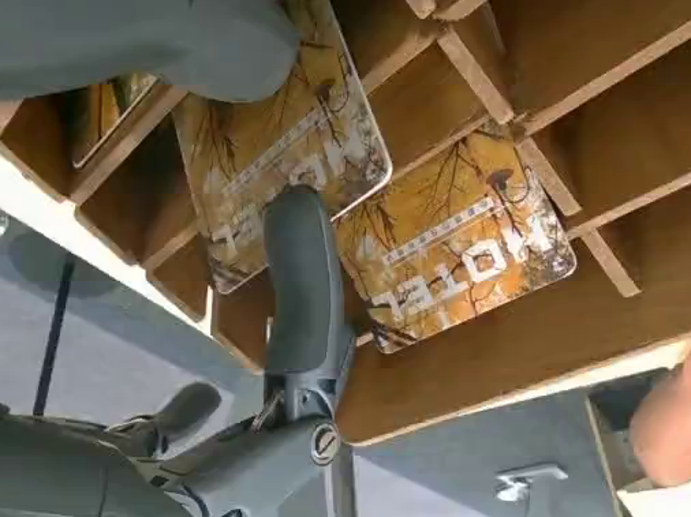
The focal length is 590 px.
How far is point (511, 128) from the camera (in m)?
0.118
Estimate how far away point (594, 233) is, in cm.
12.5
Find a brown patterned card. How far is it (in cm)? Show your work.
Position in the image: (454, 243)
Endpoints: (354, 278), (544, 193)
Span in the image = √((544 − 354)² + (278 − 193)²) = 208 px
Real span ≈ 5.1 cm
Distance from the camera = focal length × real span ÷ span in the image = 590 × 5.1 ÷ 208 = 14.5 cm
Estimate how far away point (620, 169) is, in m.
0.121
